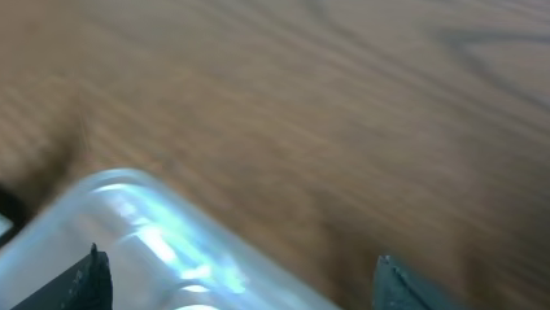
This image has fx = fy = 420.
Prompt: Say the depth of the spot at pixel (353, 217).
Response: Somewhere near 0.231 m.

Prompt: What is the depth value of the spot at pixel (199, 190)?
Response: Maybe 0.249 m.

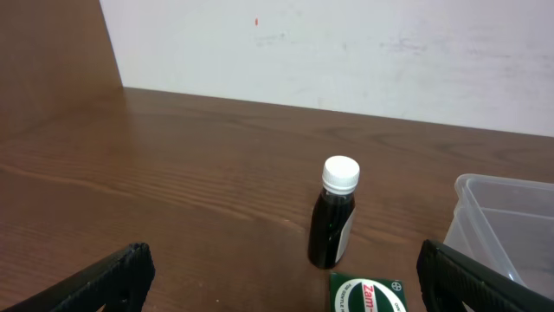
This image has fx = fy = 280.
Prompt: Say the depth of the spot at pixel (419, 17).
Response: Somewhere near 0.479 m.

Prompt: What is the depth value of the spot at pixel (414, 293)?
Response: Maybe 0.084 m.

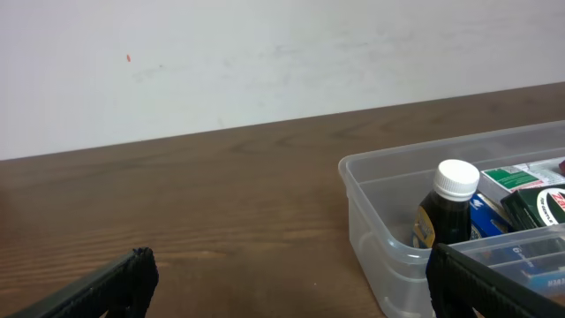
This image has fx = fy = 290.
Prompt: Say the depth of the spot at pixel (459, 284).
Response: Somewhere near 0.068 m.

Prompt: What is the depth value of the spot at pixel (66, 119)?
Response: Maybe 0.565 m.

